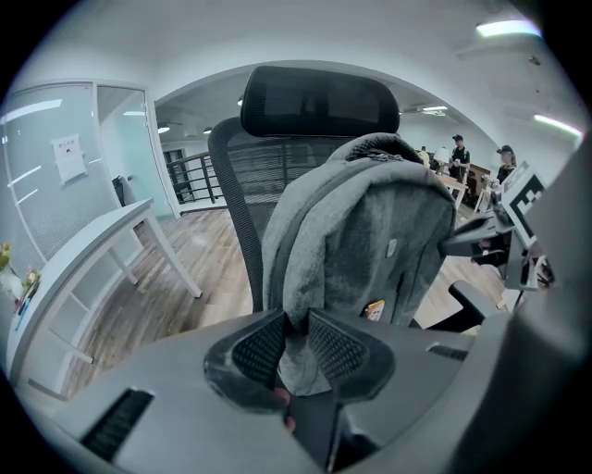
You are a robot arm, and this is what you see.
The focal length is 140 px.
Tell me the distance from the viewpoint to point (343,264). 0.122 meters
the depth at point (301,298)? 0.100 meters
Is it more than 0.3 meters from the camera to the grey fabric backpack at pixel (370,245)? Write can't see it for anything that's not in the picture. nope
